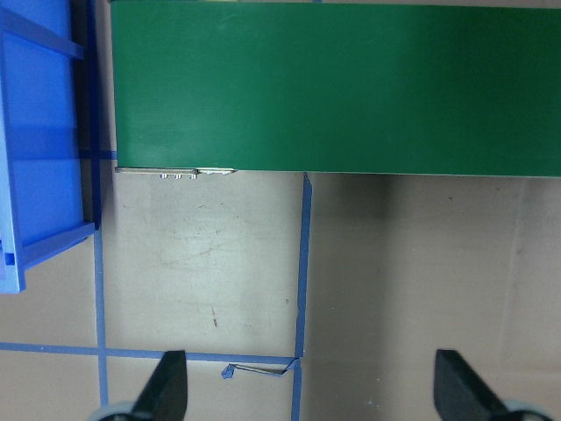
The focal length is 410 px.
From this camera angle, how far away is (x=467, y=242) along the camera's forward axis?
1.523 ft

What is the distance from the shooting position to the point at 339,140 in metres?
0.381

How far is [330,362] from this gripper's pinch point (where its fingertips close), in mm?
356

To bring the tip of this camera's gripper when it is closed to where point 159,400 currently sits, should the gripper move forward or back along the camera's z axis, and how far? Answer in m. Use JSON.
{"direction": "back", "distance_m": 0.047}

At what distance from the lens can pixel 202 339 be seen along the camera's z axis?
49.0 centimetres

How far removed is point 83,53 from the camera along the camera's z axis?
434 mm

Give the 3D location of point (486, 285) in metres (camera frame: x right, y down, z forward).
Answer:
(0.236, 0.085, 0.472)

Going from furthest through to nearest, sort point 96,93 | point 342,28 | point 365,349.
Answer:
point 365,349
point 96,93
point 342,28

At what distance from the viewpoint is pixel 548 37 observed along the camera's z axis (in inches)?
14.37

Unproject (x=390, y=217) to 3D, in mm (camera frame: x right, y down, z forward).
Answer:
(122, 5, 461)

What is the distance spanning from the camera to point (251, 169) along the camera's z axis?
1.267 ft

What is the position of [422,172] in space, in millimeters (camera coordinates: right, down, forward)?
(132, -38, 384)

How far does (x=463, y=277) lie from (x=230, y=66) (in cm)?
34.5

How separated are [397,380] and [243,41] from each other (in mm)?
418

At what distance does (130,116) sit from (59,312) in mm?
268

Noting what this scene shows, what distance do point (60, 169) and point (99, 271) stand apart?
0.130m

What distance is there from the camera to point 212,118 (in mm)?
380

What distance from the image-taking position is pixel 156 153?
386 mm

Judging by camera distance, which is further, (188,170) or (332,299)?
(332,299)

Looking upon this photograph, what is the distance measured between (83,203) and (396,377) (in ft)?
1.388

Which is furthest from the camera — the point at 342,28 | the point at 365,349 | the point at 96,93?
the point at 365,349

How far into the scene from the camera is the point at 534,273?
0.468 metres

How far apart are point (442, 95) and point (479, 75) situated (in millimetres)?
38

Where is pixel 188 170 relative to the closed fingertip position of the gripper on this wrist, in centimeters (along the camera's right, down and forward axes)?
(-10.3, -9.7, 22.7)

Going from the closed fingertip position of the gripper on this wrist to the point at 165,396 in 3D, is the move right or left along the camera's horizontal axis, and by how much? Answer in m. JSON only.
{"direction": "left", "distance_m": 0.047}

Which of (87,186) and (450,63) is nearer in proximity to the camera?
(450,63)

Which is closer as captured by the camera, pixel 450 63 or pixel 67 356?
pixel 450 63
